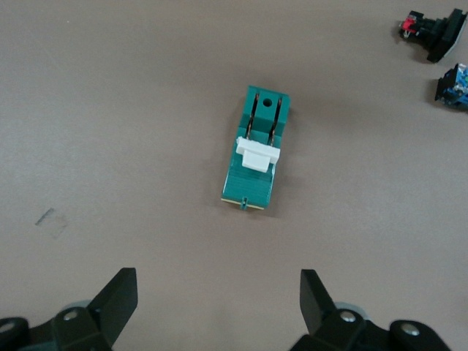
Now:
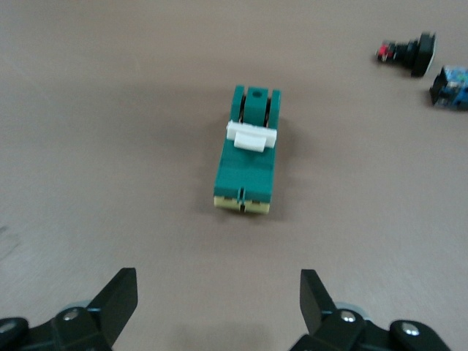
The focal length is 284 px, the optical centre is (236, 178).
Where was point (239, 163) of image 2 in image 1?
[245, 173]
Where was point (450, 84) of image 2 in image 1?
[456, 87]
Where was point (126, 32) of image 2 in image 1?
out of view
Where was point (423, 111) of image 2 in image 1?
[423, 107]
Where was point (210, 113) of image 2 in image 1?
[221, 96]
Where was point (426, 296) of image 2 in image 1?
[369, 283]
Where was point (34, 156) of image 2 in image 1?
[59, 137]
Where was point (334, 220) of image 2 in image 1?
[316, 219]
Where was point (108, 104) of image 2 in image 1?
[120, 78]
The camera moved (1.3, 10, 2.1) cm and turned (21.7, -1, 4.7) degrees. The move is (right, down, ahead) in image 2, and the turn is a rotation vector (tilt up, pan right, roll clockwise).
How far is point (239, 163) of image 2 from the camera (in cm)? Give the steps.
In image 1: (245, 173)
Lens distortion: small
With the camera's turn undone = (245, 173) rotated by (-21.7, 1, -4.7) degrees = (255, 284)
Disparity in y = 284 - 163 = 121 px
Pixels from centre = 284 - 178 = 106 px
Depth = (focal length * move down - pixels from centre * move ahead) / disparity = (284 * 10 - 106 * 2.1) / 121 = (2840 - 222.6) / 121 = 2617.4 / 121 = 21.6 cm
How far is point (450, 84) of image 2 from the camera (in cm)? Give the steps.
In image 1: (456, 87)
Lens distortion: small
With the camera's turn undone = (456, 87) rotated by (-21.7, 1, -4.7) degrees = (448, 180)
Disparity in y = 180 - 84 = 96 px
Pixels from centre = 180 - 178 = 2 px
Depth = (focal length * move down - pixels from centre * move ahead) / disparity = (284 * 10 - 2 * 2.1) / 96 = (2840 - 4.2) / 96 = 2835.8 / 96 = 29.5 cm
